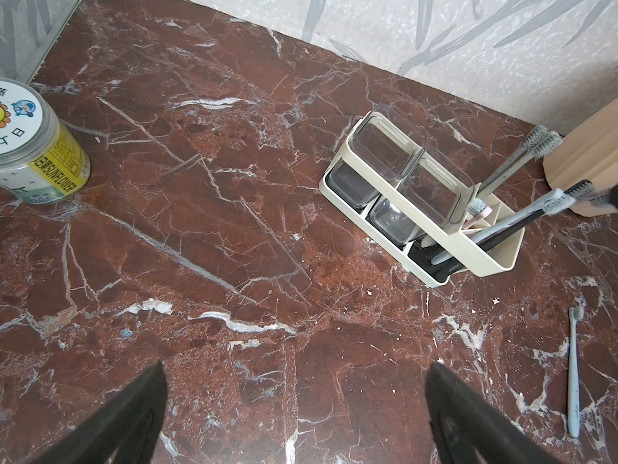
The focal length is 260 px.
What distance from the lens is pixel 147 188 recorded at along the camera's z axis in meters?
0.31

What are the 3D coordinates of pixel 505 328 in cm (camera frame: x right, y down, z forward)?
(29.9, 13.7, 41.4)

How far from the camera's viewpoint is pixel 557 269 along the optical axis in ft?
1.61

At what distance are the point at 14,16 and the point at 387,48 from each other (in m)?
0.58

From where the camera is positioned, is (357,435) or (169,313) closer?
(169,313)

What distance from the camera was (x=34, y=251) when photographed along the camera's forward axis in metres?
0.26

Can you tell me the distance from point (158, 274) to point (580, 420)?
61.5 cm

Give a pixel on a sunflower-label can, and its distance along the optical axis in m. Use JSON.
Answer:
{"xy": [2, 136], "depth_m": 0.207}

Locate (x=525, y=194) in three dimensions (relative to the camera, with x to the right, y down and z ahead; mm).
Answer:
(421, -68, 531)

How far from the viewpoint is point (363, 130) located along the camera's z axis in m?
0.33

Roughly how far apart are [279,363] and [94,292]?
21.4 cm

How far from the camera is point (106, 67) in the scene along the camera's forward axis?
346mm

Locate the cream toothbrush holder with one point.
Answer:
(496, 257)

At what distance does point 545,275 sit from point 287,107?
519 mm

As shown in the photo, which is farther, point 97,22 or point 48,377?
point 97,22

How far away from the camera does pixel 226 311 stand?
299mm

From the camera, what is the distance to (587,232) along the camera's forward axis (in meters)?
0.55

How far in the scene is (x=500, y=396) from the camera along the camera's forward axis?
0.37 m

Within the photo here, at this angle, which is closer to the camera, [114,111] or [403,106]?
[114,111]
